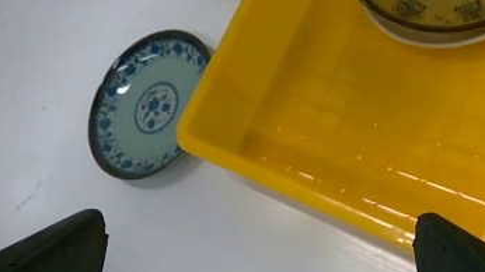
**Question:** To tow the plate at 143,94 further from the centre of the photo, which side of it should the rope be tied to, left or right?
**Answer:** left

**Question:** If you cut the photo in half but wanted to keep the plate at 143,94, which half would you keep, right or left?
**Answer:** left

